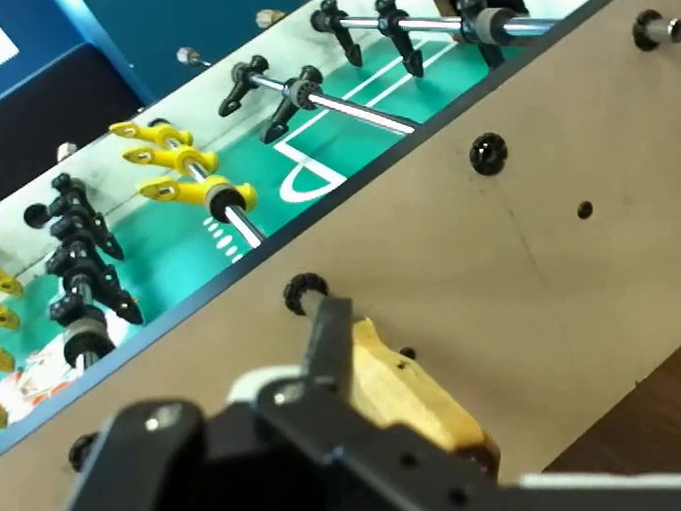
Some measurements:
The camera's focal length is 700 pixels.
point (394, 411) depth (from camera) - 27.9 cm
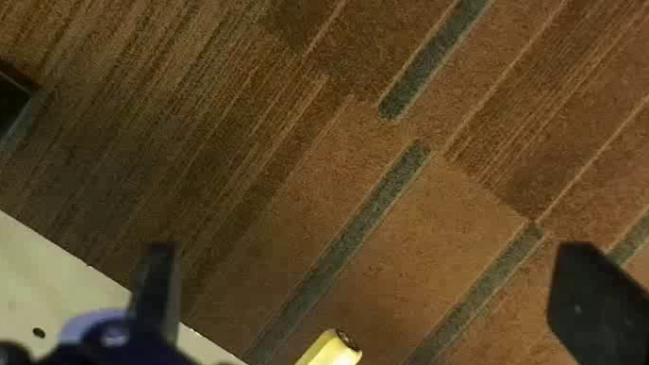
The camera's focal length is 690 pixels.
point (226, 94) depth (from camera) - 124.4 cm
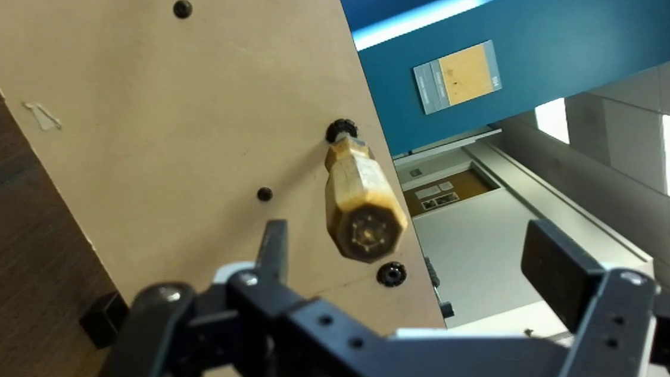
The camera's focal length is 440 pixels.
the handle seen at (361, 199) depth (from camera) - 19.0 cm
